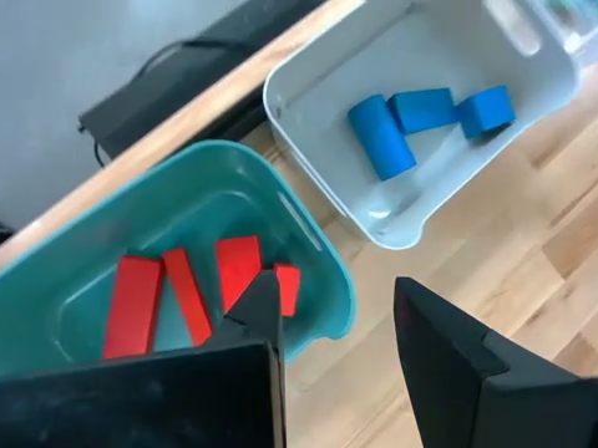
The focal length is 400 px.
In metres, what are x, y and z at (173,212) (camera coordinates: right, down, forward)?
(-0.091, -0.009, 0.305)

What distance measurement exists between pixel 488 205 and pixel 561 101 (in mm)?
101

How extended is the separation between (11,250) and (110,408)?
0.321 m

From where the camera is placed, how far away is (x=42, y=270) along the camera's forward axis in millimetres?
256

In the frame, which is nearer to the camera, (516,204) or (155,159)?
(155,159)

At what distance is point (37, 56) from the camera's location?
3.672 ft

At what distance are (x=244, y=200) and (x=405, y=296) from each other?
23.7 cm

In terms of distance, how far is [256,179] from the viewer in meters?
0.293

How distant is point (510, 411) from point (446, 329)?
23mm

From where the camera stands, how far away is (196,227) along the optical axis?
1.021ft

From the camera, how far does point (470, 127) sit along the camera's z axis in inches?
12.55

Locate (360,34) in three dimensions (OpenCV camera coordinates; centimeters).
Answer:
(4.7, -14.3, 30.1)

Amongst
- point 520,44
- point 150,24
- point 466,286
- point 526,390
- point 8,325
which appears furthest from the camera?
point 150,24

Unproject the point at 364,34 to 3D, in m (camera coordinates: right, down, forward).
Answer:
(0.051, -0.147, 0.308)

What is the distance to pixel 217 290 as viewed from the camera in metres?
0.311

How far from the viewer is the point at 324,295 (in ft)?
0.963

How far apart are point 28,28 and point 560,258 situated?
1.339 m

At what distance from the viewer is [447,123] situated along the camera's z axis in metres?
0.327

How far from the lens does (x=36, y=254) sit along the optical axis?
23.3cm

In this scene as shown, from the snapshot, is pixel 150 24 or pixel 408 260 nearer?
pixel 408 260

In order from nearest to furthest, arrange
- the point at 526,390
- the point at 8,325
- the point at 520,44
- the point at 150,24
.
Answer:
the point at 526,390 < the point at 8,325 < the point at 520,44 < the point at 150,24

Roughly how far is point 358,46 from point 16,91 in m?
1.130
